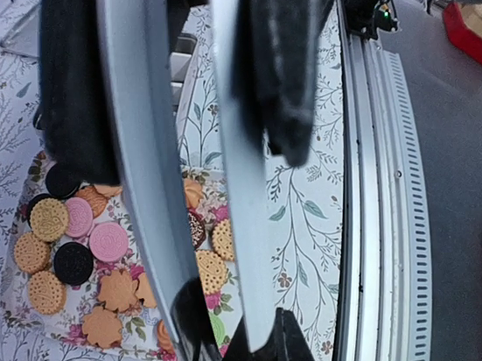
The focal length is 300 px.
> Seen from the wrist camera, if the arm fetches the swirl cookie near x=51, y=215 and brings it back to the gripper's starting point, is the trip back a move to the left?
no
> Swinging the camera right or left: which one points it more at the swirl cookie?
left
